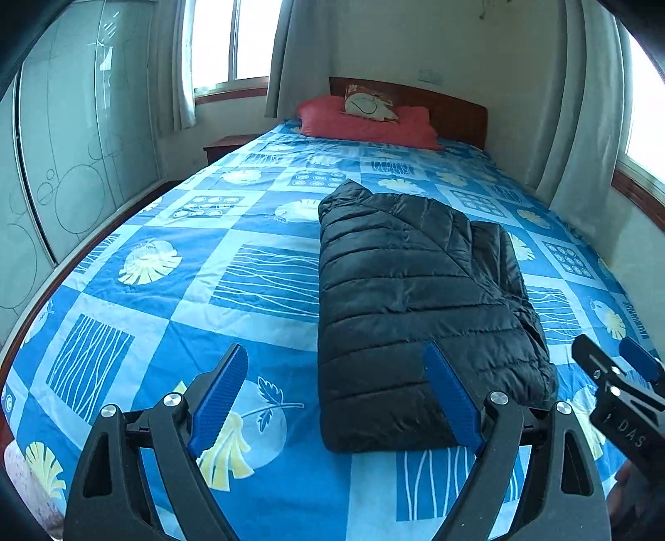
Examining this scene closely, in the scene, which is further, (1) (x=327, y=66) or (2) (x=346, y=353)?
(1) (x=327, y=66)

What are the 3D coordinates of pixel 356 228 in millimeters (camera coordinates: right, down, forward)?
(27, -63, 317)

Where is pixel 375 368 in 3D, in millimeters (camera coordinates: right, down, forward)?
(31, 68, 185)

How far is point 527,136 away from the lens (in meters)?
0.90

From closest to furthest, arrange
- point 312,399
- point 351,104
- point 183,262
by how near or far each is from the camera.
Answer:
point 312,399 < point 183,262 < point 351,104

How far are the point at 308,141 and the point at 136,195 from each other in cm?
176.9

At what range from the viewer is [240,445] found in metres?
0.19

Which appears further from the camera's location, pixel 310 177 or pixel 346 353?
pixel 310 177

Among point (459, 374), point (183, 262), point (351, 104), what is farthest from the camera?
point (351, 104)

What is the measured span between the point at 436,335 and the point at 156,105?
2675mm

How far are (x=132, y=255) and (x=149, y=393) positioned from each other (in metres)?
0.31

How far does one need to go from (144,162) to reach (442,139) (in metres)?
2.52

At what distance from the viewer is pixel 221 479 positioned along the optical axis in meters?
0.16

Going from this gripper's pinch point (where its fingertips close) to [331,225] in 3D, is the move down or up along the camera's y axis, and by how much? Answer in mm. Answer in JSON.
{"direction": "up", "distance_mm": 109}

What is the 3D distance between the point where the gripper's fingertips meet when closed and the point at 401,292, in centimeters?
12.0

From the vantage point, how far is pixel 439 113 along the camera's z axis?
55.72 inches

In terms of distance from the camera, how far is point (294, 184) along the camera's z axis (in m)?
0.68

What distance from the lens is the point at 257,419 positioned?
0.21 m

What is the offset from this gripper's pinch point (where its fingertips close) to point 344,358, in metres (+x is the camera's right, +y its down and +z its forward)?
(0.008, 0.029, 0.069)

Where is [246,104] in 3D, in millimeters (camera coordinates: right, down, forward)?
(-698, -1368, 1582)

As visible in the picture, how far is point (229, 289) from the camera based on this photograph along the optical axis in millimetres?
343

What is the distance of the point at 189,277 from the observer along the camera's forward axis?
13.97 inches

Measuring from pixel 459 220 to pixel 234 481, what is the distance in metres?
0.40

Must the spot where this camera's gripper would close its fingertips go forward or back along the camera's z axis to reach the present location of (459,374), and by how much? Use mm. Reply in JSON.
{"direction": "back", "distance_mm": 46}

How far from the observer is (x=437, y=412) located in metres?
0.16

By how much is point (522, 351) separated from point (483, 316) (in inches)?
1.99

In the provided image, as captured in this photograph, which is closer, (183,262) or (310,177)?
(183,262)
